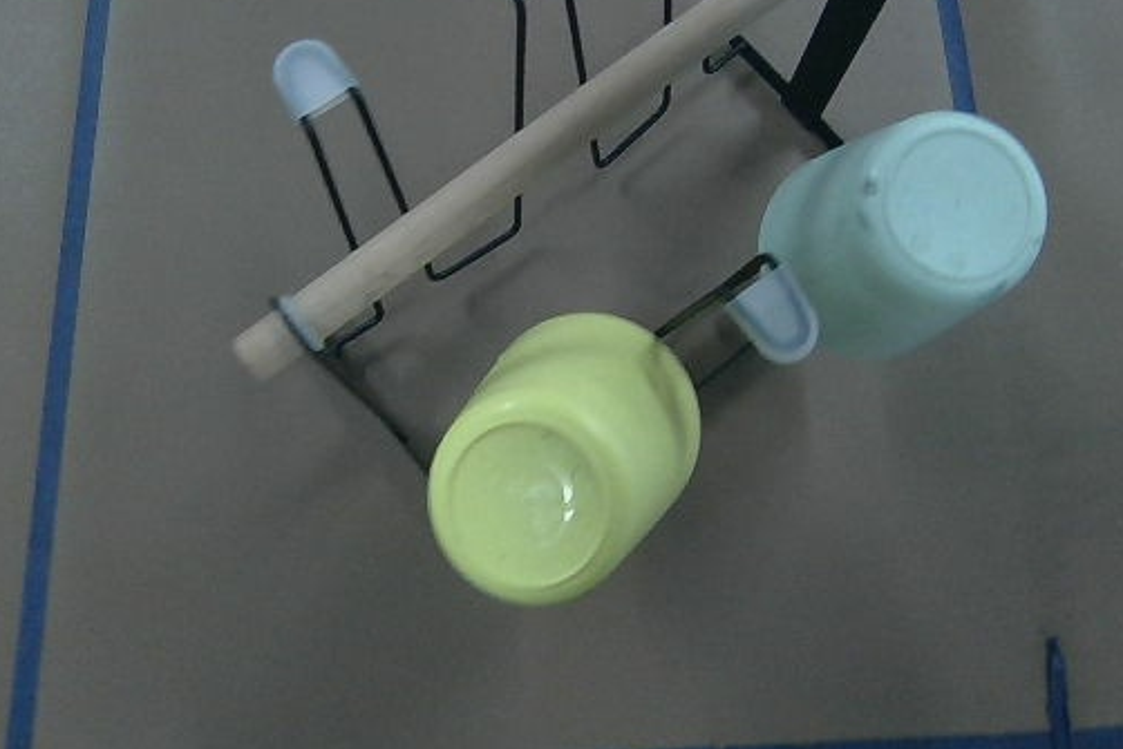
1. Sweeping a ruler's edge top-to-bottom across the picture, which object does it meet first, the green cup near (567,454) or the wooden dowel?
the wooden dowel
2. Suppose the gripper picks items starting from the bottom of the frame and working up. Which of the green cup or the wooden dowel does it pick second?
the wooden dowel
